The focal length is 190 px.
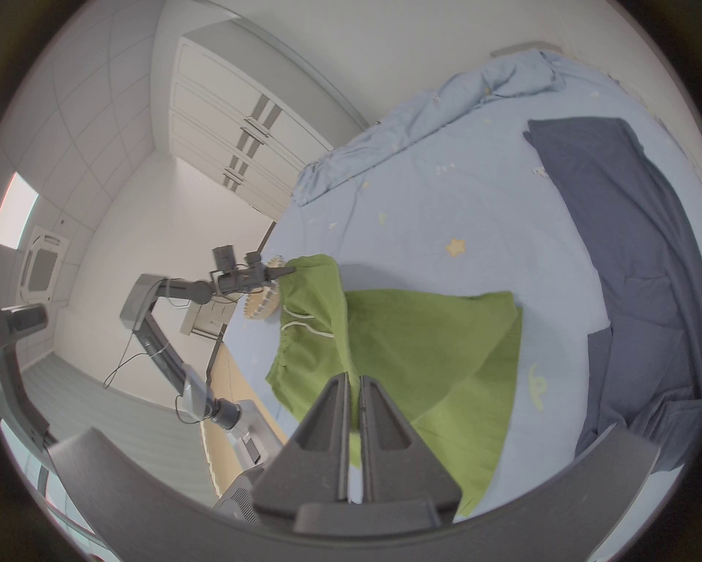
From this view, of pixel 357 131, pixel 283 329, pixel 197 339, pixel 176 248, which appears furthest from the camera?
pixel 197 339

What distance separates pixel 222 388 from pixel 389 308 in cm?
308.9

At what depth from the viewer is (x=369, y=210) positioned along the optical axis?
52.8 cm

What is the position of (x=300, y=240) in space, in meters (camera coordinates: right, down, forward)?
(-0.219, -0.179, 0.804)

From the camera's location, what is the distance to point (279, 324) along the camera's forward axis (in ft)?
1.944

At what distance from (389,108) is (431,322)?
1.717 meters

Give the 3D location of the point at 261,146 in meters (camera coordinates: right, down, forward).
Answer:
(-0.742, -1.127, 1.297)

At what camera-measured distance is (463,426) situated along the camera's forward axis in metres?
0.169

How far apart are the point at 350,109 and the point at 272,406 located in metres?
1.987

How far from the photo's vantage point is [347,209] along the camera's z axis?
2.073ft

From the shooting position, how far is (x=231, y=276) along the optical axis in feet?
1.450

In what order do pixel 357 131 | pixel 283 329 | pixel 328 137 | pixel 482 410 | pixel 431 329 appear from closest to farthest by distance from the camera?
pixel 482 410, pixel 431 329, pixel 283 329, pixel 328 137, pixel 357 131

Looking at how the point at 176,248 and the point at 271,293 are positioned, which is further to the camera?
the point at 176,248

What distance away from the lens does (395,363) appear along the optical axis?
0.821ft

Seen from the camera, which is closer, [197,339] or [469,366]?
[469,366]

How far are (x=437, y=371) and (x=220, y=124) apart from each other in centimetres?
207.2

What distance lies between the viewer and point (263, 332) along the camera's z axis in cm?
66.1

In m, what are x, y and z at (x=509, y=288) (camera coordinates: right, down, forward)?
(0.211, 0.010, 0.205)

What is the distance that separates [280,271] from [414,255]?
33.7 centimetres

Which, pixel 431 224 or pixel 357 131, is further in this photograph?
pixel 357 131

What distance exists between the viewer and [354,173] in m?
0.738

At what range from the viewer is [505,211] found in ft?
0.812

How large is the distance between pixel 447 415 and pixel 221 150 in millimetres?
2321
